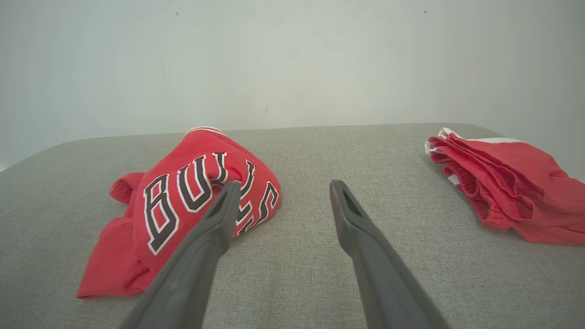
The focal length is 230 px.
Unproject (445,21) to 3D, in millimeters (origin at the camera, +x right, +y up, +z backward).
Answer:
(333, 348, -470)

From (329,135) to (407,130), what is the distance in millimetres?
144

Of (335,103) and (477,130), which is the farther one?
(335,103)

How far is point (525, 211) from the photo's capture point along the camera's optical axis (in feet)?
0.614

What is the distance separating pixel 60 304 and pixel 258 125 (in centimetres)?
54.4

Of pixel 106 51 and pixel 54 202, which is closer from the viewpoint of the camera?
pixel 54 202

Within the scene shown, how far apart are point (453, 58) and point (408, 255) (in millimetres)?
541

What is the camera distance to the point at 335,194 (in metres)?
0.098

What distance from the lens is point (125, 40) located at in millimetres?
558

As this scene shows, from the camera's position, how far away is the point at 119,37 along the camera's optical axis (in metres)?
0.555

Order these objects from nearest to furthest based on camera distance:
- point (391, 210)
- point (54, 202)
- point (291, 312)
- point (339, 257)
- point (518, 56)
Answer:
point (291, 312) → point (339, 257) → point (391, 210) → point (54, 202) → point (518, 56)

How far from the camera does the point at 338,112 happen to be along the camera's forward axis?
59.8cm

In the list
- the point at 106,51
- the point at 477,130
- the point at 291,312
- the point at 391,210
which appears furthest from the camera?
the point at 106,51

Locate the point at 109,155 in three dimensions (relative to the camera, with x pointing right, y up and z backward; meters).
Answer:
(-0.342, 0.047, -0.404)

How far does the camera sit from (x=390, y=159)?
1.032ft

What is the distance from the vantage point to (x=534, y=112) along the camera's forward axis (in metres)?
0.535

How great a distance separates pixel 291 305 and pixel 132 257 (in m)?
0.137

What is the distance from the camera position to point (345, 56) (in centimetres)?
52.8

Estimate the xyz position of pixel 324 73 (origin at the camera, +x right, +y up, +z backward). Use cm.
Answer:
(7.8, 26.7, -55.3)

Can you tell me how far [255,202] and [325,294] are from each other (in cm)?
9.9

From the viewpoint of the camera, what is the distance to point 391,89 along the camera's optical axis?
1.815ft

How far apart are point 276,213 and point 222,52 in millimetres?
498

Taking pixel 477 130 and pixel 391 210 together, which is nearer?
pixel 391 210
